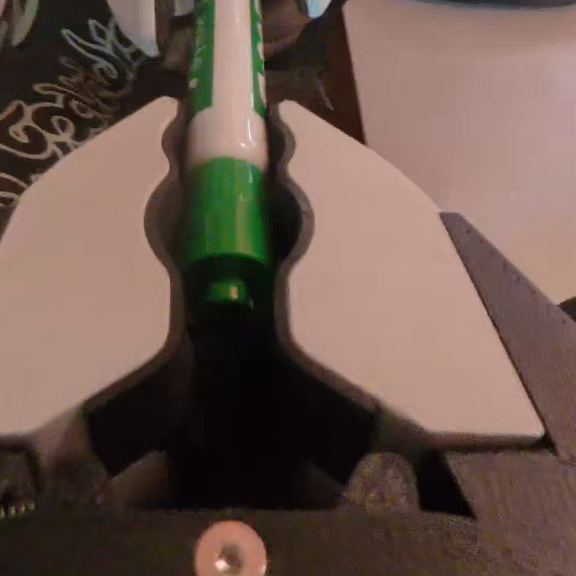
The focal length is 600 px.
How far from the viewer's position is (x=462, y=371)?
0.077 m

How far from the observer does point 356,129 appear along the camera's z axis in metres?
0.226

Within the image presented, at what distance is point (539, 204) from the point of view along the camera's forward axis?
21.6cm

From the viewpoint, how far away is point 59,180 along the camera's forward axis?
0.095 metres

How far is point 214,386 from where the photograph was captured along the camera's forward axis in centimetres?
12.5

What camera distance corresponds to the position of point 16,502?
66mm

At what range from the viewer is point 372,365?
7.6cm
